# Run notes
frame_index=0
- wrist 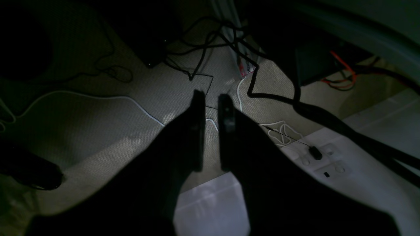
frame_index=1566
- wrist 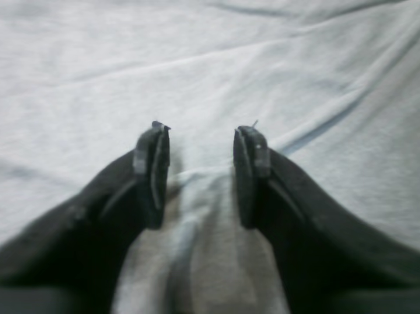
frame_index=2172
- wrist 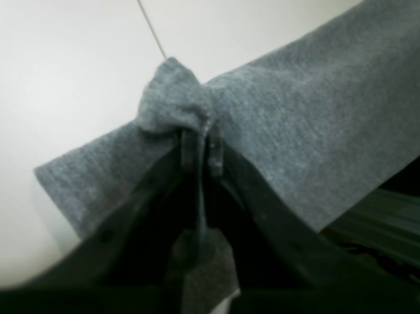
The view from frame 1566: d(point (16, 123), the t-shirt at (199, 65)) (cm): 13.5
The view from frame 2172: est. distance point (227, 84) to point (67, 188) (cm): 9.5
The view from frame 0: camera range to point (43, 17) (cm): 41.1
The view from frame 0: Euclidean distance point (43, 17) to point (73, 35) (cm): 6.3
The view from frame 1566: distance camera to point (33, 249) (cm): 5.2
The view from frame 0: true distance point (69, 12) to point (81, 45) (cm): 7.7
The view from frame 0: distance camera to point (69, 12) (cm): 41.8
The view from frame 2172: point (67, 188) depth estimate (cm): 10.7
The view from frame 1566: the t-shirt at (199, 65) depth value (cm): 18.8
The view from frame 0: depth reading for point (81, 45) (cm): 46.8
